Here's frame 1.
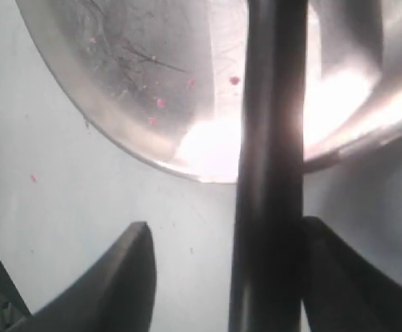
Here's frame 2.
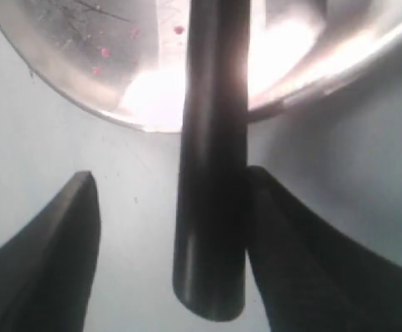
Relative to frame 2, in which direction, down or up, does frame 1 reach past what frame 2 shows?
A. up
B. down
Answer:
A
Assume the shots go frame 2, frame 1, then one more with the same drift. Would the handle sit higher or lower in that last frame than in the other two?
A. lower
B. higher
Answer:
A
